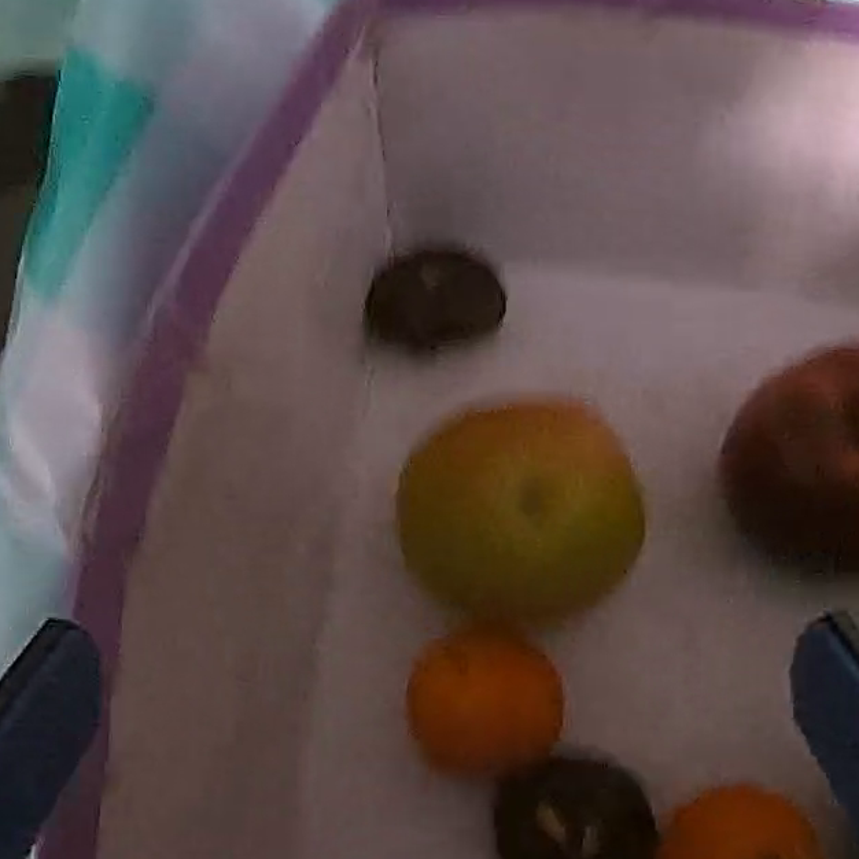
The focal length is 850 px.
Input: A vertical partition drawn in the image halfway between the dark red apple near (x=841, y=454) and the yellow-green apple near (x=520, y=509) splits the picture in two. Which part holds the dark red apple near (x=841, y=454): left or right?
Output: right
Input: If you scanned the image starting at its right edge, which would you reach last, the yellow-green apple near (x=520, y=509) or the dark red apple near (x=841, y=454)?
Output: the yellow-green apple
